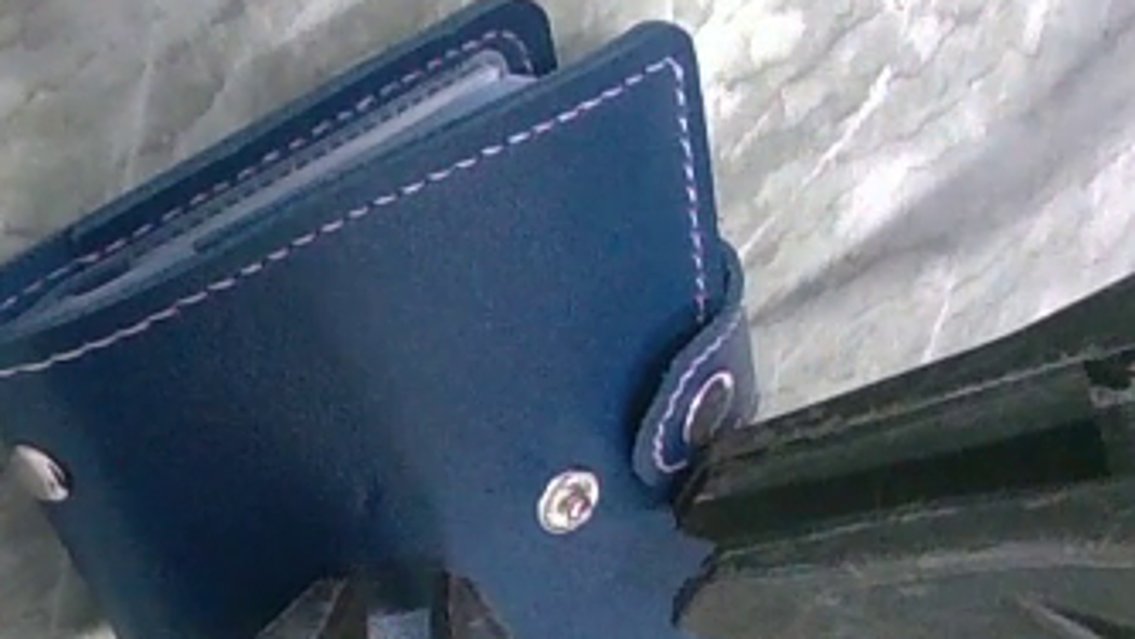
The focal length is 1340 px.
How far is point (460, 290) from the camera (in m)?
0.136
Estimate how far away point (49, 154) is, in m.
0.124
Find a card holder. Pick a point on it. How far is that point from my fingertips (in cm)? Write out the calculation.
Where the fingertips would meet: at (449, 608), depth ≈ 14.9 cm
Card holder: at (375, 348), depth ≈ 13.3 cm
Forward = object depth - fingertip depth = 13.3 - 14.9 = -1.6 cm
Right of the fingertips ≈ -0.8 cm
Down from the fingertips ≈ -2.8 cm
Straight-line distance = √(forward² + right² + down²) = √((-1.6)² + (-0.8)² + (-2.8)²) = 3.3 cm
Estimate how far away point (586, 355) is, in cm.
14.8
